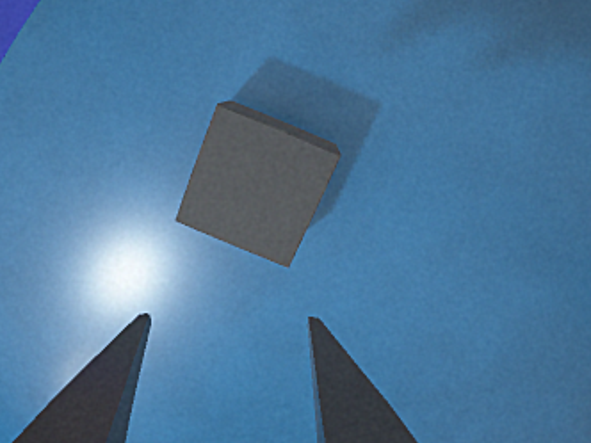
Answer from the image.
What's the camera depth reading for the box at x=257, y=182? 7.9 in
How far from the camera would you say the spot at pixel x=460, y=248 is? 9.7 in
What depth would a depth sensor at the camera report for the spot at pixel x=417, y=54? 8.3 in
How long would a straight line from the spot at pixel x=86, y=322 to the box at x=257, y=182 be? 7.0 in
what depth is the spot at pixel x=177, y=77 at 8.6 in
